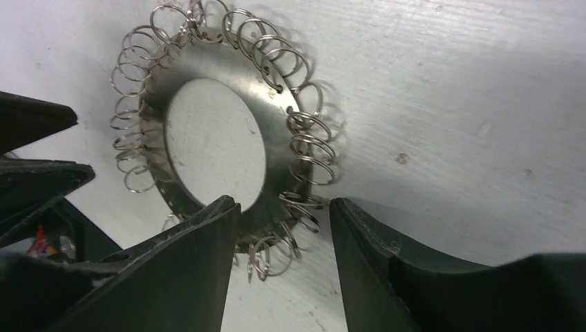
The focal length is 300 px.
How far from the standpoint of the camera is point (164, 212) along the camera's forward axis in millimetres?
236

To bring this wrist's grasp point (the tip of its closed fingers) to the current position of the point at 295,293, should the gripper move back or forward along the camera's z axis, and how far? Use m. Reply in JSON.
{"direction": "forward", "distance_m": 0.035}

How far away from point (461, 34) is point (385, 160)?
56 millimetres

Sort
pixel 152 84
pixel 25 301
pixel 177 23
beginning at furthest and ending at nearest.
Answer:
pixel 152 84 > pixel 177 23 > pixel 25 301

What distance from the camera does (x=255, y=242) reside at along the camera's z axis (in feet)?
0.620

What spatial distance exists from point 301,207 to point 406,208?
0.055 m

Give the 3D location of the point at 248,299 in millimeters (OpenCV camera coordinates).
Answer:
(-30, 93, 209)

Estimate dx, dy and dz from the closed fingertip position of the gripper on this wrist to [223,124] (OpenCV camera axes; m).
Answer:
(-0.037, -0.042, 0.029)

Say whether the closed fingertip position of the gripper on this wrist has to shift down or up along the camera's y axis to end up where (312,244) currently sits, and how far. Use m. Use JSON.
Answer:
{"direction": "down", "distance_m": 0.026}

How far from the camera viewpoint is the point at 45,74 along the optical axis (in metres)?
0.281

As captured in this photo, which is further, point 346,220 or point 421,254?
point 346,220

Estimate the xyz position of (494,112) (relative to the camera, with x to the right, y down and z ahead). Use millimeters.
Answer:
(74, -19, 108)

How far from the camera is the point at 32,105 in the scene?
0.627ft

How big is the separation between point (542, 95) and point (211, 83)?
0.504 feet

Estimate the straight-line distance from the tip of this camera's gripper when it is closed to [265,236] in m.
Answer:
0.044

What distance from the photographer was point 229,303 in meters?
0.222

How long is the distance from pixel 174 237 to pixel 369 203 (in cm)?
9.0

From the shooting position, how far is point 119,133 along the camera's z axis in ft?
0.791

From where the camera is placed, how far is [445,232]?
12.8 cm

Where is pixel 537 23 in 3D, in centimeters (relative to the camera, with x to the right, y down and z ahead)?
(8.0, -4.6, 9.6)

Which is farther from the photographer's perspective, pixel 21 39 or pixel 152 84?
pixel 21 39

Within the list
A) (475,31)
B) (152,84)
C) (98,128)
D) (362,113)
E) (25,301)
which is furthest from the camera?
(98,128)

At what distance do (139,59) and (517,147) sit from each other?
0.220 metres

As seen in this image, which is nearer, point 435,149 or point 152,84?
point 435,149

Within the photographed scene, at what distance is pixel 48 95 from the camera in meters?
0.288

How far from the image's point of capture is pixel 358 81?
13.1 cm

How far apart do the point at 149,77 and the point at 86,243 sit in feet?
0.775
